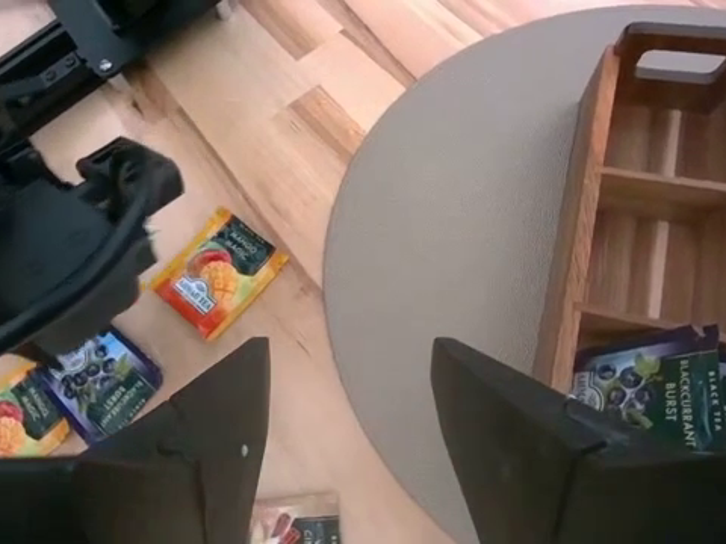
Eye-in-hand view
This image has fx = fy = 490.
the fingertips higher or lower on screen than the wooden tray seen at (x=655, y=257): lower
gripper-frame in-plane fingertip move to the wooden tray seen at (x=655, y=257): right 18.4 centimetres; down 3.1 centimetres
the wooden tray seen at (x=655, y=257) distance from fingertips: 24.8 centimetres
